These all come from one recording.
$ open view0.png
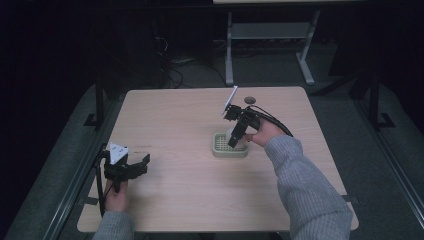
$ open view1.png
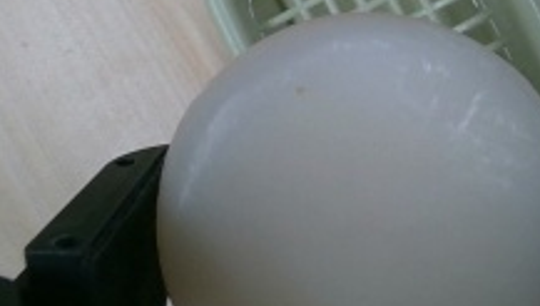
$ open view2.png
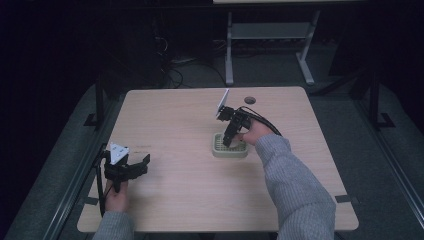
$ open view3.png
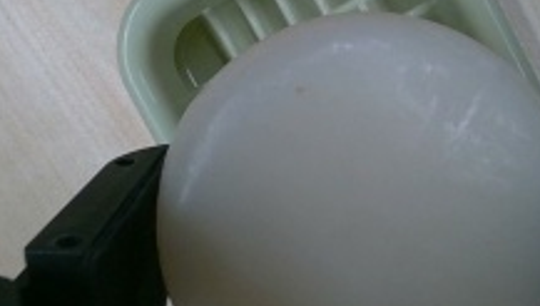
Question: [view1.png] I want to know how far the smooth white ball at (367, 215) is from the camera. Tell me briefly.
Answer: Close to 7.4 cm.

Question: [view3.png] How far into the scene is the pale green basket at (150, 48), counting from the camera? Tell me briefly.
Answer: Roughly 12.9 cm from the viewpoint.

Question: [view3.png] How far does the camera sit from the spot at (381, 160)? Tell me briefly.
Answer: Roughly 7.3 cm.

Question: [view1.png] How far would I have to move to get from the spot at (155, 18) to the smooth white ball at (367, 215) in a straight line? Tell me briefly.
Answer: 13.9 cm

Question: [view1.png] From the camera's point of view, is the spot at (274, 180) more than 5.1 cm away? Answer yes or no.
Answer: yes

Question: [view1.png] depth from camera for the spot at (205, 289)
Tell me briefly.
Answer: About 8.2 cm.

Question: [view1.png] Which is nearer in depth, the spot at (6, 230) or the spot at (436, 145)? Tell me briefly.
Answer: Looks like the spot at (436, 145).

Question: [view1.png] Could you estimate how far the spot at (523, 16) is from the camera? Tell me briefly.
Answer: Looks like 14.3 cm.

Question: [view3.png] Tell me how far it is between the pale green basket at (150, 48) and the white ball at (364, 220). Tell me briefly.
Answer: Around 7.6 cm, point to point.

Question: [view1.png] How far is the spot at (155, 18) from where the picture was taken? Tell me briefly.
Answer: Somewhere near 19.0 cm.

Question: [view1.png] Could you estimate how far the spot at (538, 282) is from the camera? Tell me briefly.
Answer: Estimated at 7.7 cm.

